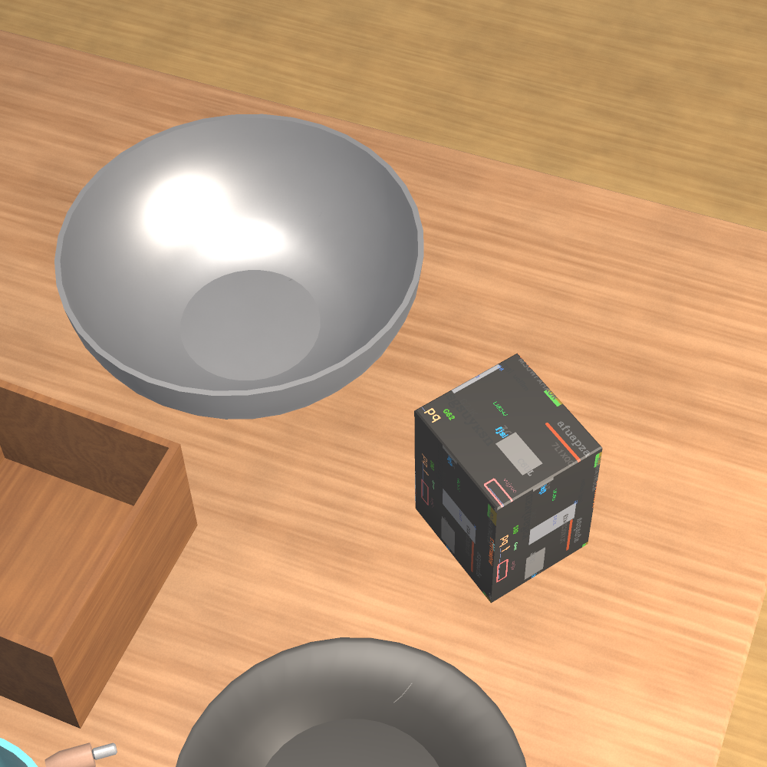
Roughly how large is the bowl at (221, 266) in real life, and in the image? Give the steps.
Physical size: about 18.8 cm
Opposite edges: (55, 266), (421, 266)
Apparent size = 421 - 55 = 366 px
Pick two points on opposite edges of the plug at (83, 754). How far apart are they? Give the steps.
Physical size: about 2.7 cm
Opposite edges: (52, 754), (113, 754)
Apparent size = 113 - 52 = 61 px
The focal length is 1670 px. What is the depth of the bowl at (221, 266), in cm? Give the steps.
Distance = focal length * physical size / apparent size = 1670 * 18.8 / 366 = 85.8 cm
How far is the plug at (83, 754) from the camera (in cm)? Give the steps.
Distance = focal length * physical size / apparent size = 1670 * 2.7 / 61 = 73.9 cm
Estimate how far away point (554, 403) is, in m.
0.780
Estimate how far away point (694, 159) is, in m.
1.874
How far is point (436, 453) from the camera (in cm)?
78.1
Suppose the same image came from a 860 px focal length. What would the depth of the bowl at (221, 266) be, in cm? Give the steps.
Distance = focal length * physical size / apparent size = 860 * 18.8 / 366 = 44.2 cm
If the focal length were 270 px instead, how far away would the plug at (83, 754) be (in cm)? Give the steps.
Distance = focal length * physical size / apparent size = 270 * 2.7 / 61 = 12.0 cm
